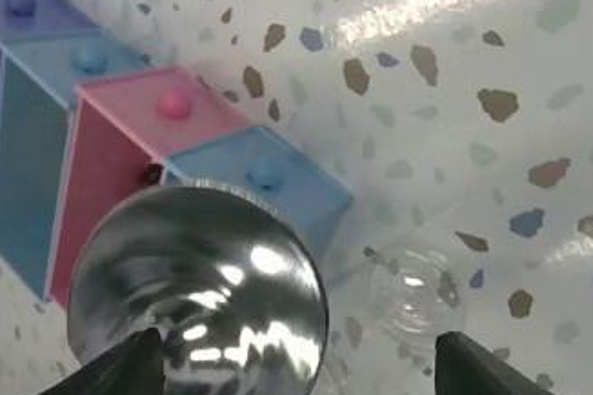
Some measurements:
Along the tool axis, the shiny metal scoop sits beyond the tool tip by 3.1 centimeters.
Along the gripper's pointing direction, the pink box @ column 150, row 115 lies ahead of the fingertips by 22.6 centimeters.
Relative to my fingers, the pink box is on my left.
